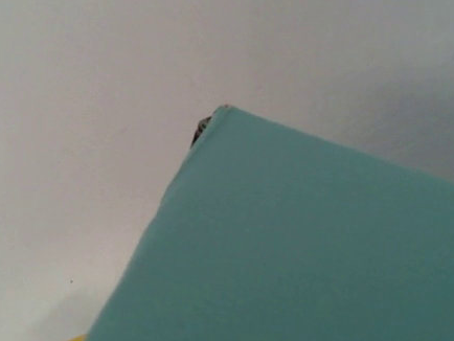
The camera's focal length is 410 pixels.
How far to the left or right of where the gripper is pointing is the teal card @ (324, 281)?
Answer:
right by 0.6 inches
